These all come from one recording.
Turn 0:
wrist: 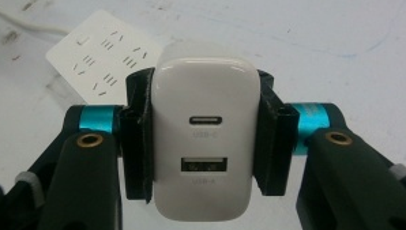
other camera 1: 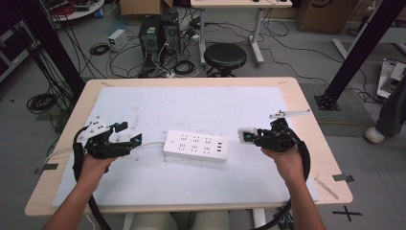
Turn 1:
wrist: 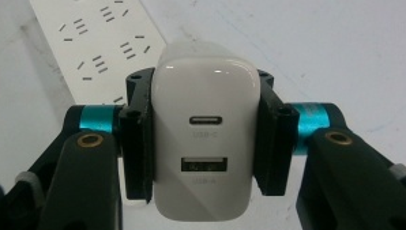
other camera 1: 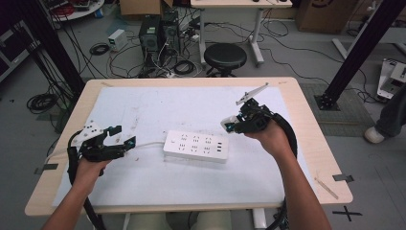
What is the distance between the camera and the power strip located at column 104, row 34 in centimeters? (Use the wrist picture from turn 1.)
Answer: 23.7
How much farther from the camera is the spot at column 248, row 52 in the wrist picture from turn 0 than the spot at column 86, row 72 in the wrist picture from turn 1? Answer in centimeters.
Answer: 6.0
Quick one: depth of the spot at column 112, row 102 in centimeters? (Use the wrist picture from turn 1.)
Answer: 21.7
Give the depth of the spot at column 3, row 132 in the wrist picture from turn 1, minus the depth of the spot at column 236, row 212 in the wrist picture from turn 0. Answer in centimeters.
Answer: 12.7
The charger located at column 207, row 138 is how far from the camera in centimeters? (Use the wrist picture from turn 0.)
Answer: 9.7
